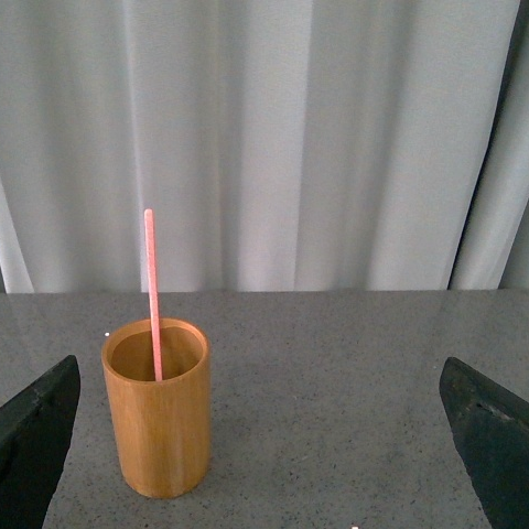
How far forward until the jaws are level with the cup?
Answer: 14.9 centimeters.
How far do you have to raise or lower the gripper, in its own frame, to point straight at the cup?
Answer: 18.6 centimeters down.
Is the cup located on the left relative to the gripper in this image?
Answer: Yes.
